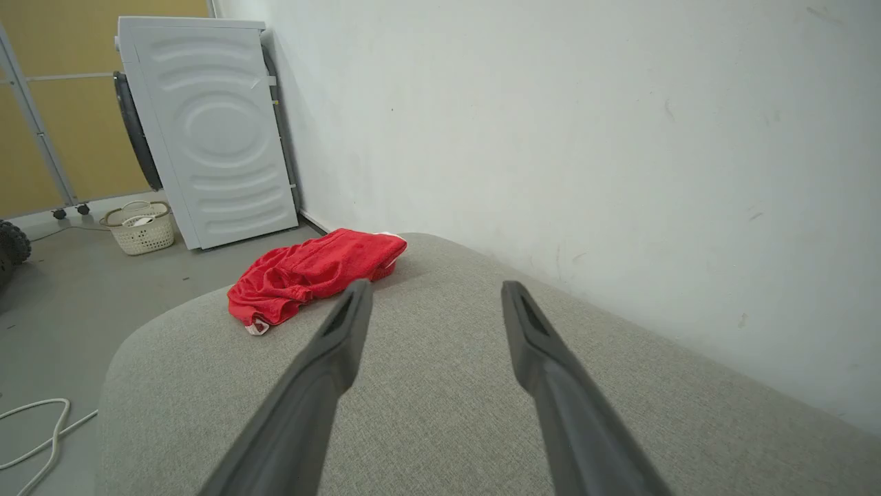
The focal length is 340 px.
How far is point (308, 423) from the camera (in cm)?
6.7
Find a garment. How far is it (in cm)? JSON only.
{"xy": [307, 271], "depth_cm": 42.1}
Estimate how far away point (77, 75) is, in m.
1.674
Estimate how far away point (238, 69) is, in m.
1.362
